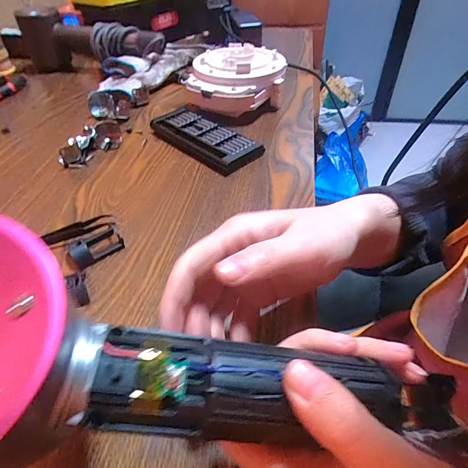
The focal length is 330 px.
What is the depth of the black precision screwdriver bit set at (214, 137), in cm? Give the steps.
Edges: (150, 123), (264, 151)
Physical size: about 15.2 cm
Apparent size = sqrt((264 - 150)^2 + (151 - 123)^2) = 117 px
Depth = focal length * physical size / apparent size = 330 * 15.2 / 117 = 42.9 cm
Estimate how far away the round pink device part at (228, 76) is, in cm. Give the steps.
Edges: (181, 81), (283, 81)
Physical size: about 15.6 cm
Apparent size = 283 - 181 = 102 px
Depth = focal length * physical size / apparent size = 330 * 15.6 / 102 = 50.5 cm
